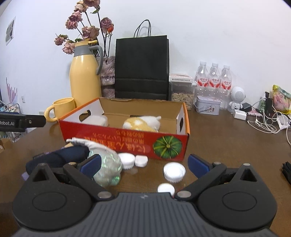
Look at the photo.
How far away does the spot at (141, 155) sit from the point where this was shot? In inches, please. about 12in
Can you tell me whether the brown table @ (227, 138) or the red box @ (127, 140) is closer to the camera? the red box
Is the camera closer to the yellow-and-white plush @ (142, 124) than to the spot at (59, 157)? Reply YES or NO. NO
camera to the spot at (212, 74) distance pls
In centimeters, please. about 58cm
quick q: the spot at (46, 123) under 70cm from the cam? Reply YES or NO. YES
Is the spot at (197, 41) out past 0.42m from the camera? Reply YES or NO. YES
